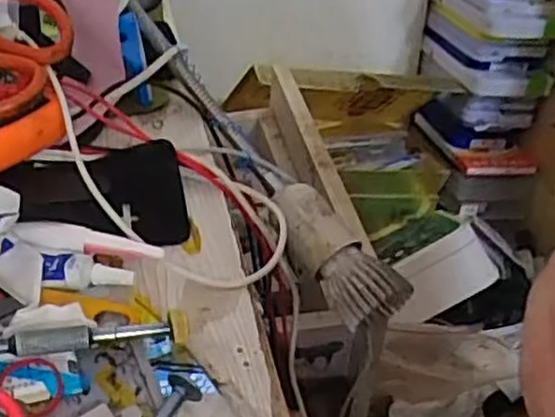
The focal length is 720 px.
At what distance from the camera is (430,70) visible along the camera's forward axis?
3.752ft

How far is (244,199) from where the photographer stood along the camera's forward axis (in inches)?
17.85

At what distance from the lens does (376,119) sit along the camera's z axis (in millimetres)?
1154

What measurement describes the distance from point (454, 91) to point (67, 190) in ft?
2.419

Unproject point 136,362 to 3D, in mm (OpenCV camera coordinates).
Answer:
(-69, 74, 339)

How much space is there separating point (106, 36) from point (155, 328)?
0.239 metres

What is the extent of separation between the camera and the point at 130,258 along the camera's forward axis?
0.390m

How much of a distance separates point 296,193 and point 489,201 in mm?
695

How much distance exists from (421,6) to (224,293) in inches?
35.04

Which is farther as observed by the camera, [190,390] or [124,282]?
[124,282]

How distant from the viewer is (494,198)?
3.638 feet

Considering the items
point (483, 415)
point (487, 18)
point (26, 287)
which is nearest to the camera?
point (26, 287)

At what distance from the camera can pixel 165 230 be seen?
1.377 feet

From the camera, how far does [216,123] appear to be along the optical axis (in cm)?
51.8

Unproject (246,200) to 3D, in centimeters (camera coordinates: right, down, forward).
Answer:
(-2.1, -0.5, 45.4)

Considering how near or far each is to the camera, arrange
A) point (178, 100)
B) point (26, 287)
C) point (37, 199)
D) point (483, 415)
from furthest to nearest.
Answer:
1. point (483, 415)
2. point (178, 100)
3. point (37, 199)
4. point (26, 287)

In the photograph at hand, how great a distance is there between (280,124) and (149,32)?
10.57 inches

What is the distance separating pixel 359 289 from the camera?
438mm

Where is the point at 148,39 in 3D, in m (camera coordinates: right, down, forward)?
(-0.095, -0.121, 0.520)

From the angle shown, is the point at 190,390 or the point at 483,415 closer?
the point at 190,390

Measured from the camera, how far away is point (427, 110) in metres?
1.172

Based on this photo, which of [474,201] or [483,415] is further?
[474,201]

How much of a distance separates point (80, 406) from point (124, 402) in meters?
0.021
